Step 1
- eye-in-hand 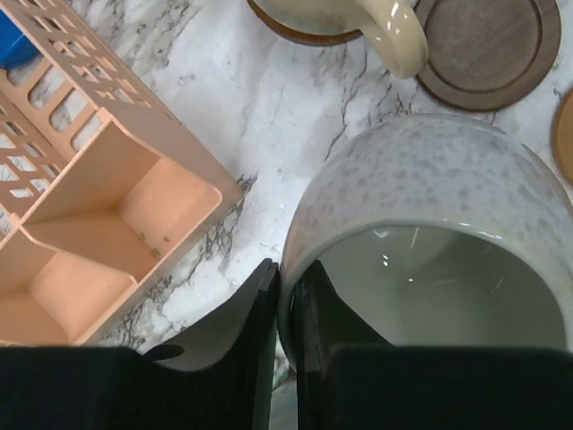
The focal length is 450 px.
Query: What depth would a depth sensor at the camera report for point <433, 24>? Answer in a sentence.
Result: It's 10.5 in away.
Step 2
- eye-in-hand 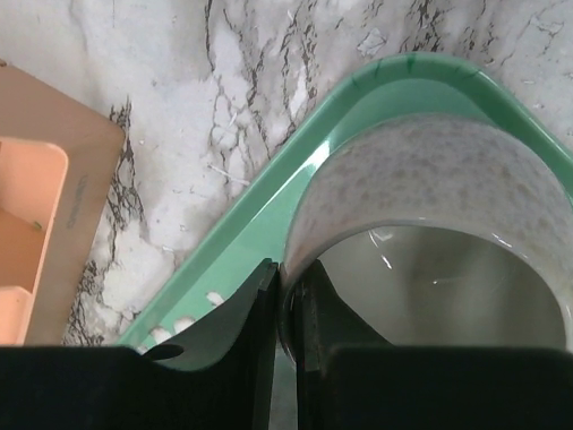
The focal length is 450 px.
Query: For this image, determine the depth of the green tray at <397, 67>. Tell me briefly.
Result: Looks like 6.5 in.
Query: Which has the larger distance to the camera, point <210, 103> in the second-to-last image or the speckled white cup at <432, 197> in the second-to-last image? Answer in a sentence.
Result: That's point <210, 103> in the second-to-last image.
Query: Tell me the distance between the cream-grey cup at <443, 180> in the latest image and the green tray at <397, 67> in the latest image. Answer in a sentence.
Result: The distance is about 3.0 in.
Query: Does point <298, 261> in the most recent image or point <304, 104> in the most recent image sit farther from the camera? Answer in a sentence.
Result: It's point <304, 104> in the most recent image.
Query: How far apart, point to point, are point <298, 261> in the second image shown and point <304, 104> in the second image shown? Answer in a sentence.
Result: I get 3.9 in.
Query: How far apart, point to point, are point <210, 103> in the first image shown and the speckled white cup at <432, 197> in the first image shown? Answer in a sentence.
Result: I get 9.3 in.
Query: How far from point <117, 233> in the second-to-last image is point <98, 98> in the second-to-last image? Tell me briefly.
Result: Estimated: 4.2 in.
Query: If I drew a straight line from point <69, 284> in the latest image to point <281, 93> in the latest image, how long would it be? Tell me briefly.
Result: Just about 6.4 in.
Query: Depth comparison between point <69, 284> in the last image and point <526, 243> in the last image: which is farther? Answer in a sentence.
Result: That's point <69, 284> in the last image.
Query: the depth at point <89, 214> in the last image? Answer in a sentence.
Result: That's 9.1 in.
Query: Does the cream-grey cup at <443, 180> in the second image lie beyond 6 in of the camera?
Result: No.
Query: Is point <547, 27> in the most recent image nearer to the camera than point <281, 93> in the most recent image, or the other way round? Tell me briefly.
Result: Closer: point <547, 27> in the most recent image
